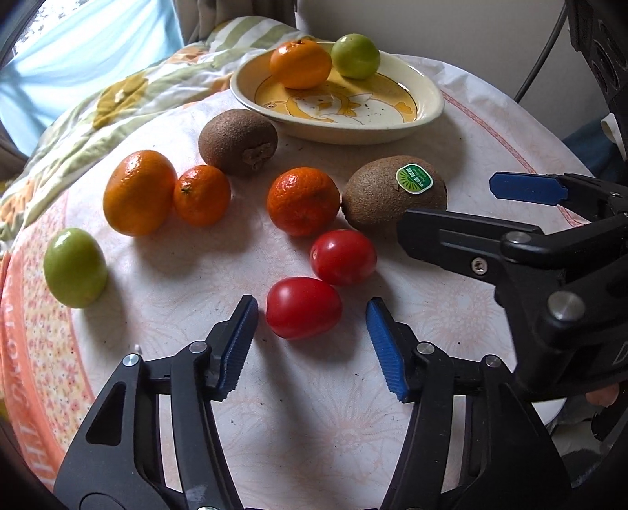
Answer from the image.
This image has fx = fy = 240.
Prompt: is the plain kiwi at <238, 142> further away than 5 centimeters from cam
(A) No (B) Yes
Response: B

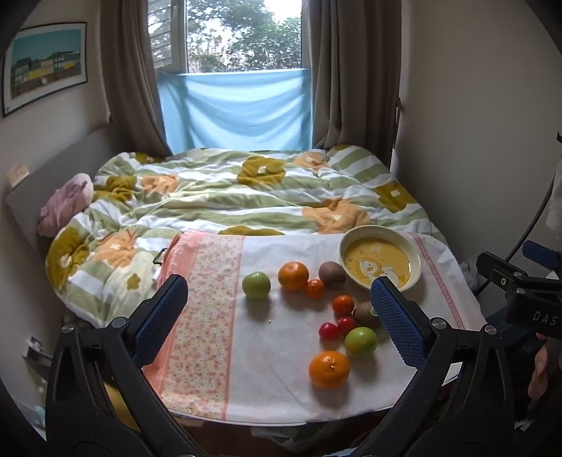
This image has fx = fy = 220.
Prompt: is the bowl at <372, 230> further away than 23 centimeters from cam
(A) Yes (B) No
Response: A

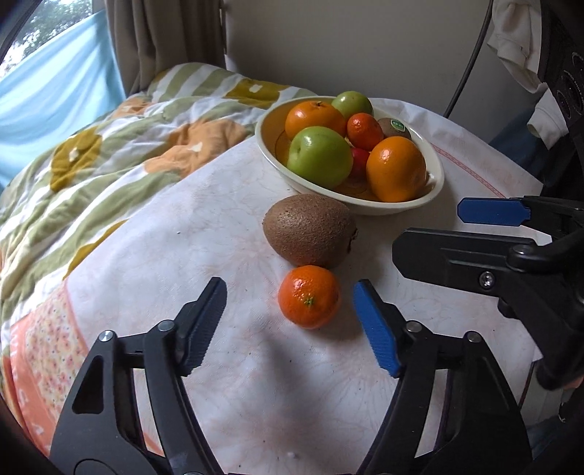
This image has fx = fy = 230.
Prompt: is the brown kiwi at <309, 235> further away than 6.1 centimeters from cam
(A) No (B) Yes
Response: B

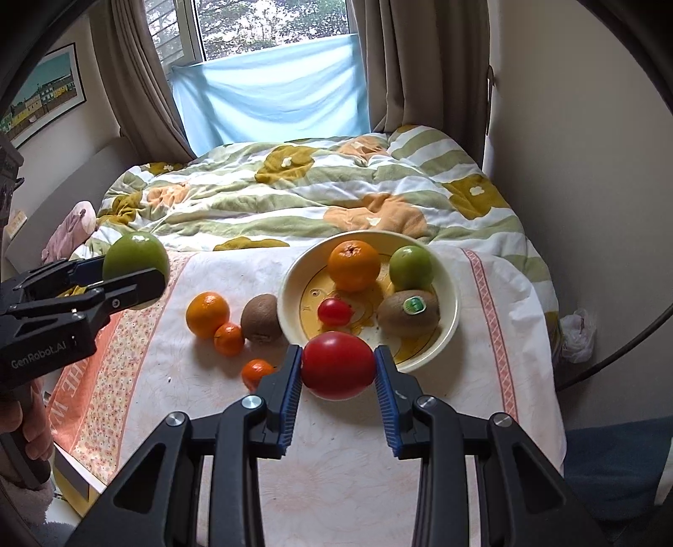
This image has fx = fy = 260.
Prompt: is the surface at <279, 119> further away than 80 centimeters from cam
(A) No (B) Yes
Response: B

